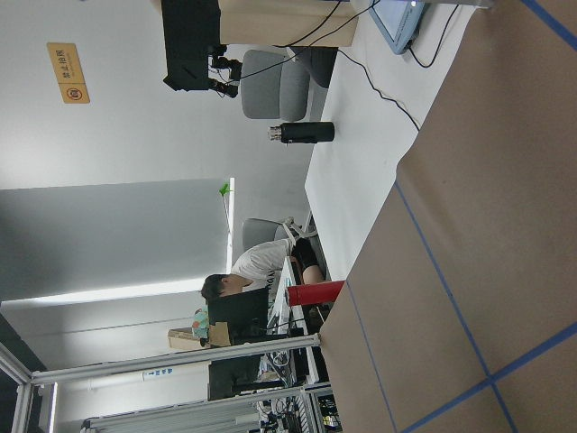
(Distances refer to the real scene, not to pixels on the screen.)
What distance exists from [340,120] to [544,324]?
1.01 meters

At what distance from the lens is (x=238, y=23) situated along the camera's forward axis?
1.15 m

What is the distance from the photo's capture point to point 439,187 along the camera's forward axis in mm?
697

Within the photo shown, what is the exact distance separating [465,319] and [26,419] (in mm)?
1214

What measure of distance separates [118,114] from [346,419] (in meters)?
2.40

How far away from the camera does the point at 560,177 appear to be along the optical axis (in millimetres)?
471

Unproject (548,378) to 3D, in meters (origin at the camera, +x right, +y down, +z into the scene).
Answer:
(0.315, 0.199, 0.505)

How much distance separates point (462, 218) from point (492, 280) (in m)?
0.11

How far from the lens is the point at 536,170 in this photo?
0.50m

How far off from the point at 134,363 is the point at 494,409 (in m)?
1.07

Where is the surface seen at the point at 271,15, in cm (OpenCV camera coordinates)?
(-4.9, -55.1, 115.1)

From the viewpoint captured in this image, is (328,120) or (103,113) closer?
(328,120)

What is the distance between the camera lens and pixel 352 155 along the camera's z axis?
1.31 metres

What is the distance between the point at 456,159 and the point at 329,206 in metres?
0.92

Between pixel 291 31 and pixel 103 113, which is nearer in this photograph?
pixel 291 31

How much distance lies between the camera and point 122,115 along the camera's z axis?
2.80 metres

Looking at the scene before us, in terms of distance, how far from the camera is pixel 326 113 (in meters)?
1.52

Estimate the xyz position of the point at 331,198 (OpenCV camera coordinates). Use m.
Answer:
(0.153, -0.060, 1.528)

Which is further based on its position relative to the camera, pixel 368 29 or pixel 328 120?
pixel 328 120

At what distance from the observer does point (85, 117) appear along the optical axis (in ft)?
9.03

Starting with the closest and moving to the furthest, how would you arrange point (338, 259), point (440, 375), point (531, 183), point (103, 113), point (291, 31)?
point (531, 183), point (440, 375), point (291, 31), point (338, 259), point (103, 113)

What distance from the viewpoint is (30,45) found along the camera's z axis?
2.35 m

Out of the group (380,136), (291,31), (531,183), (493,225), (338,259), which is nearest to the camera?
(531,183)
